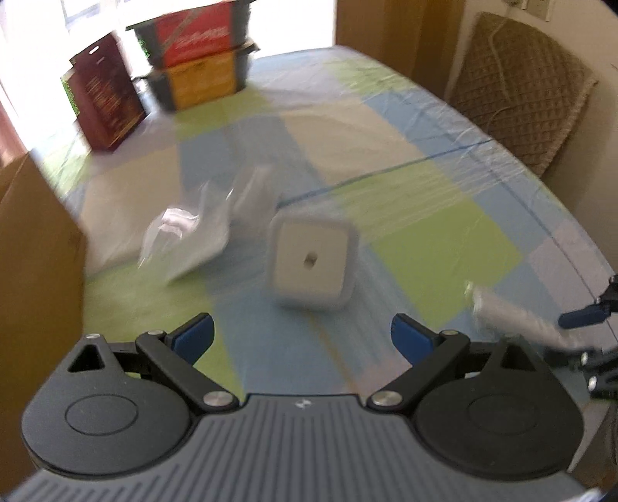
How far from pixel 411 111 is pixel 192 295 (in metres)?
0.406

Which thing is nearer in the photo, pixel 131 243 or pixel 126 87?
pixel 131 243

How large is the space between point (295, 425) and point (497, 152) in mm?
453

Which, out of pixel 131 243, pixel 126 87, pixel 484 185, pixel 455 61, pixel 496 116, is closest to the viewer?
pixel 131 243

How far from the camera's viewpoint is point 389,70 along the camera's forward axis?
0.498 m

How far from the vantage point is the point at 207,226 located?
0.201m

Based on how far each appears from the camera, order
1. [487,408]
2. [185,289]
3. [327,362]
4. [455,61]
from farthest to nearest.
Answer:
[455,61] > [185,289] > [327,362] > [487,408]

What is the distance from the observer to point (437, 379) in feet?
0.222

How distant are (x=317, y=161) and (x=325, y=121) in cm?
9.0

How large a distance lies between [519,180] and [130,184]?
51.7cm

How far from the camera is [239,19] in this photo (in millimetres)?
306

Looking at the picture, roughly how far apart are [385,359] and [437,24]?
954 millimetres

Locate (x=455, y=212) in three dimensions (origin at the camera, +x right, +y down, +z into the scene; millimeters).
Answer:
(161, -37, 274)

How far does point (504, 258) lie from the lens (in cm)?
23.9

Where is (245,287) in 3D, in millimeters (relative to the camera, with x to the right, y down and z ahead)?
(-46, 32, 228)

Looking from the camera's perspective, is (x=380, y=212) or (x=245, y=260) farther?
(x=380, y=212)

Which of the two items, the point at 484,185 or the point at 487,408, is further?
the point at 484,185

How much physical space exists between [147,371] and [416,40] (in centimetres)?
96.2

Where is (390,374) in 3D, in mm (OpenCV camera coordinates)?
(62, 91, 185)

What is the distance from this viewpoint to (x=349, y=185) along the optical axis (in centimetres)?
29.6

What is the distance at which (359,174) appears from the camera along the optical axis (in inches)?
12.05

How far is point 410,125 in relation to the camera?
372 mm

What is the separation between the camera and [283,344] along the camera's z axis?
201 millimetres
